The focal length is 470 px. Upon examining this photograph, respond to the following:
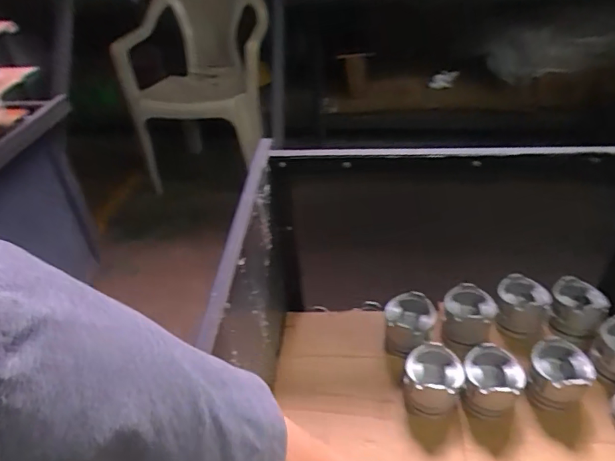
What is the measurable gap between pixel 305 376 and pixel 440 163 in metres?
0.467

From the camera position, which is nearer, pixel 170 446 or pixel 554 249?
pixel 170 446

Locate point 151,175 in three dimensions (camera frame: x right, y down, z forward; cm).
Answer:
(-65.0, -23.0, 196.5)

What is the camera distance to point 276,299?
3.290 feet

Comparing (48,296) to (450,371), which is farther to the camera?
(450,371)

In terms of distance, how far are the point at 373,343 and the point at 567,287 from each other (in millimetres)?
406

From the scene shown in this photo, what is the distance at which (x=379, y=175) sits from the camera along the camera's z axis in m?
0.838

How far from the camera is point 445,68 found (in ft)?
7.281

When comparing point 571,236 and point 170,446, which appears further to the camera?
point 571,236

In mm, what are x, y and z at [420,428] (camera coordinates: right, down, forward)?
(192, 335, 785)

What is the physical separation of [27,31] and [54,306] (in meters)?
1.414

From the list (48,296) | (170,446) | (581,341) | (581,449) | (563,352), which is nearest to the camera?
(48,296)

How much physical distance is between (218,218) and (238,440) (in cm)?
192.3

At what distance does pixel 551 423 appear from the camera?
0.767m

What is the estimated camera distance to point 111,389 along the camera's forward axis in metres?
0.181

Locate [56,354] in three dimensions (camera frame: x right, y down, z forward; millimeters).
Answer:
(-89, 44, 167)

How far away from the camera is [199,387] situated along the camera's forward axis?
22.9 cm

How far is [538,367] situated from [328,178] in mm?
483

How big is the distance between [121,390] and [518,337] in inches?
35.49

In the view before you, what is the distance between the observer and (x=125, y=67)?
1.650 meters

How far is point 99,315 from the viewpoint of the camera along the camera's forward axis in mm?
194

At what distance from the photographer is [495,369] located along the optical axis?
0.832m

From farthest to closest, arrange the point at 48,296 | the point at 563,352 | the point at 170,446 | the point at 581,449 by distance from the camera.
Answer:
the point at 563,352 > the point at 581,449 > the point at 170,446 > the point at 48,296
